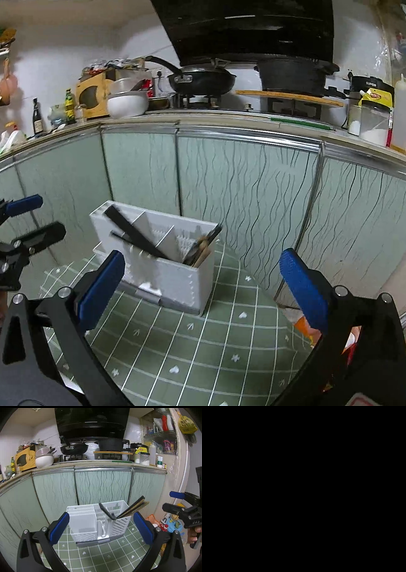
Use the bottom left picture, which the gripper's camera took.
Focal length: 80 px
- I'd like the distance from the camera to the utensil caddy located at (93, 521). No need to be exact.
- 0.26 m.
- Checking: how far is the spot at (135, 429) from my camera right now? No need to be exact.
- 0.85 m.
- Estimate the true distance between the utensil caddy located at (93, 521) and the spot at (135, 429). No need to be exact.
- 1.37 m.
- What's the as-the-crow-flies distance from the spot at (82, 478) to the spot at (88, 520)? No need to be exact.
- 0.39 m.
- Which has the lower depth value, the spot at (105, 546) or the spot at (82, 478)?
- The spot at (105, 546).
- What depth would a depth sensor at the camera report for the spot at (108, 514)? No need to be exact.
- 0.22 m.
- Report the depth value at the spot at (88, 520). No need to be exact.
- 0.26 m.
- The spot at (121, 438) or the spot at (114, 497): which one is farther away from the camera?
- The spot at (121, 438).
